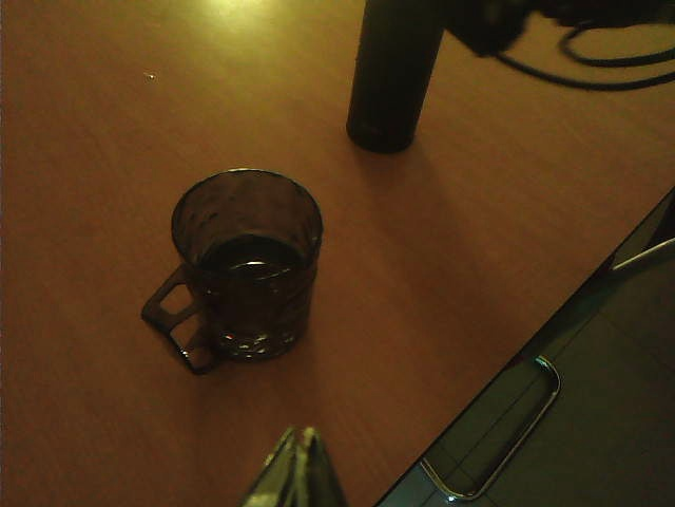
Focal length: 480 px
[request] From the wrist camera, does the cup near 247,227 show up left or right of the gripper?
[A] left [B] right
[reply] A
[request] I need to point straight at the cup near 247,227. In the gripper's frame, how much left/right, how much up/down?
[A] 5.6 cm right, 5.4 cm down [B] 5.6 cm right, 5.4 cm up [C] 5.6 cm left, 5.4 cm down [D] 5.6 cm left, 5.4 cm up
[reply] C
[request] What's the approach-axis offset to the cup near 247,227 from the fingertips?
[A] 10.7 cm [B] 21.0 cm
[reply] B
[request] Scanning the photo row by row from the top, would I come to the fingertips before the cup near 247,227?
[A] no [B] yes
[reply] A
